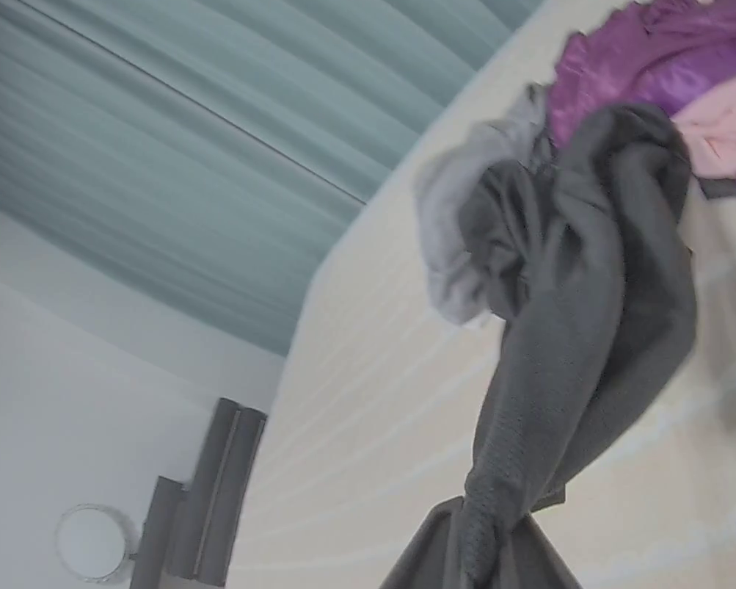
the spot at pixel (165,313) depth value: 2.7 meters
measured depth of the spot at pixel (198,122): 1.7 meters
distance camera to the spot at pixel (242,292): 2.5 meters
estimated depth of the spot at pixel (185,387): 2.6 meters
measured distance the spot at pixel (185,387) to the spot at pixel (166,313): 0.5 meters
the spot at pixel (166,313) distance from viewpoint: 2.7 meters
